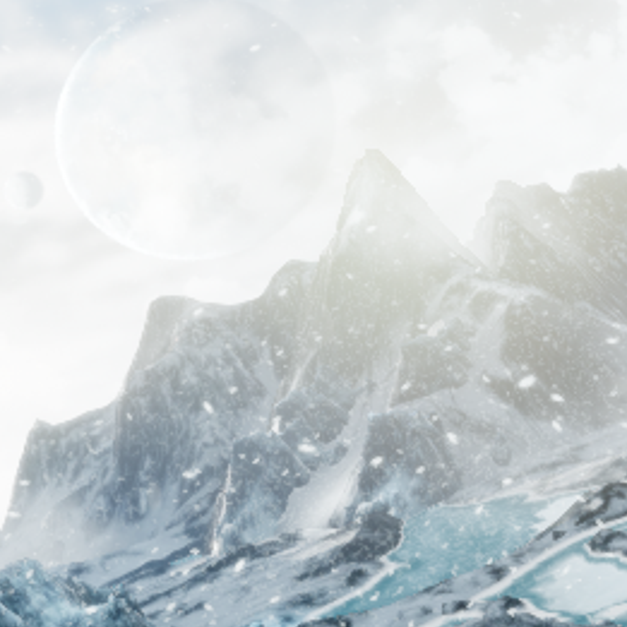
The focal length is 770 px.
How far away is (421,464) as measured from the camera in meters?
51.7

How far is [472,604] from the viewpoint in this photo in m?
24.9

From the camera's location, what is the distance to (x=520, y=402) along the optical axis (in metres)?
56.4

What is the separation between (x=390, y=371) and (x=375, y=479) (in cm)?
1885

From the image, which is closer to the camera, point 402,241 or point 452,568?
point 452,568

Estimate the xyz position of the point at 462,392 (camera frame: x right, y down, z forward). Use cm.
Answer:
(1057, 529, 5892)

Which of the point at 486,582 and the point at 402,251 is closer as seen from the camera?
the point at 486,582

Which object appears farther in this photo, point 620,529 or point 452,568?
point 452,568

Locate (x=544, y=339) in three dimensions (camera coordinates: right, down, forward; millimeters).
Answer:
(16654, 1449, 59123)

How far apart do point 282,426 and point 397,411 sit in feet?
56.7

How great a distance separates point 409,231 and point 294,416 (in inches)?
898

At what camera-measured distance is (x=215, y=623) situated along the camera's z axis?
116 feet

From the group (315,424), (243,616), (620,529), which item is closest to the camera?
(620,529)

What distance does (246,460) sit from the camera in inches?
2548

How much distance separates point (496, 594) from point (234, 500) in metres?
39.5

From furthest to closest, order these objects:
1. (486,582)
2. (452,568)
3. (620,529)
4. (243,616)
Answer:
(243,616) > (452,568) > (620,529) > (486,582)

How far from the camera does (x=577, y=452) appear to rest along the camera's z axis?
47477 millimetres

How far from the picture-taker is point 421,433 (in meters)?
53.6

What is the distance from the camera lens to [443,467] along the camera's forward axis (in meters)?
52.0

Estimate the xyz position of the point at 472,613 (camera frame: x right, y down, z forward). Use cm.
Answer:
(440, 837, 2429)

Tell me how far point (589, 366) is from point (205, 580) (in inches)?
1183

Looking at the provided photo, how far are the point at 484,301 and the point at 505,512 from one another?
1176 inches

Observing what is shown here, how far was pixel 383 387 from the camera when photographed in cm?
6941
